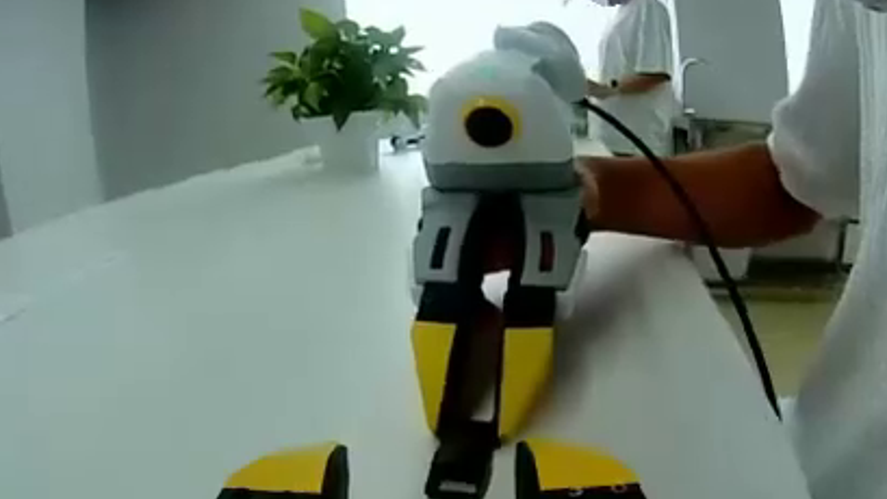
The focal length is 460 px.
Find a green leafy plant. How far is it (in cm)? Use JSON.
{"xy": [356, 68], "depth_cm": 88.6}
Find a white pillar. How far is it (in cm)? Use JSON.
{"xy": [33, 163], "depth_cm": 194.0}
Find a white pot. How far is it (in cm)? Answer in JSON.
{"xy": [345, 148], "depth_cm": 92.0}
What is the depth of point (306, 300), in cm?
31.6
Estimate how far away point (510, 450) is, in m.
0.161
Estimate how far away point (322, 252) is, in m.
0.426
